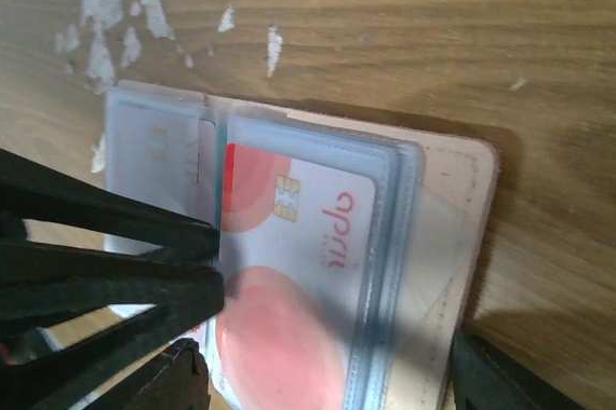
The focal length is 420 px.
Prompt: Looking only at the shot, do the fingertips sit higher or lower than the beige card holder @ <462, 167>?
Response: lower

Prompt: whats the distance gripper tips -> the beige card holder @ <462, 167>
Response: 5.1 centimeters

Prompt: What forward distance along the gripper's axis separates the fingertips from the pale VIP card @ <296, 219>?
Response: 2.8 centimeters

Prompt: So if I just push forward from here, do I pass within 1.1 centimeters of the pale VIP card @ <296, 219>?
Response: no

